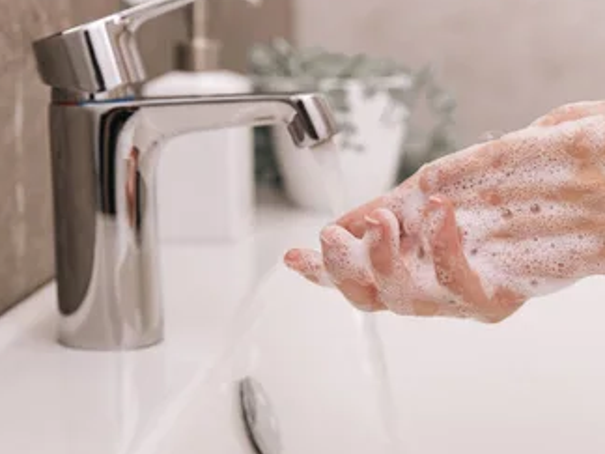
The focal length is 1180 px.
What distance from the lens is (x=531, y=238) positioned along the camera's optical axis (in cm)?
49

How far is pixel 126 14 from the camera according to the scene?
1.90 feet

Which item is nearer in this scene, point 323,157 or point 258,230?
point 323,157

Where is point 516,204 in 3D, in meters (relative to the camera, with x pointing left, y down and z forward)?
(-0.09, -0.01, 0.49)

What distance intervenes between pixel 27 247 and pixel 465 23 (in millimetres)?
825

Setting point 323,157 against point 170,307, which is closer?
point 323,157

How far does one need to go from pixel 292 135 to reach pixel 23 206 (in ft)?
0.68

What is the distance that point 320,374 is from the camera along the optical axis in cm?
74

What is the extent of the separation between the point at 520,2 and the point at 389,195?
0.96 metres

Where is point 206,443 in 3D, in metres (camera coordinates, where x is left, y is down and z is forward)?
(0.05, 0.10, 0.57)

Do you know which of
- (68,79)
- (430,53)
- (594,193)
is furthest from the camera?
(430,53)

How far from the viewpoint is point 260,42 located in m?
1.32

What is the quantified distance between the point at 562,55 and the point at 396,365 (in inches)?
29.6

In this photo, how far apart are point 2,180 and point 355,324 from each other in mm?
242

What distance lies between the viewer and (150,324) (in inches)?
25.8

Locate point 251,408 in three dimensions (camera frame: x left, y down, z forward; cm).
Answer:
(3, 10, 63)

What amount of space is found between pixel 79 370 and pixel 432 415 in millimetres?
235

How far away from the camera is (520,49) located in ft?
4.68

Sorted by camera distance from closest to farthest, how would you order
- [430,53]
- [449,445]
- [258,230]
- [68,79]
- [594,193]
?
1. [594,193]
2. [68,79]
3. [449,445]
4. [258,230]
5. [430,53]

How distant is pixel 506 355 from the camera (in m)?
0.79

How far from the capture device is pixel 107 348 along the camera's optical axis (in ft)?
2.12

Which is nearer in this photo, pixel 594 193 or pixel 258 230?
pixel 594 193

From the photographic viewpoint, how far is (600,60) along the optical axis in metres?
1.41
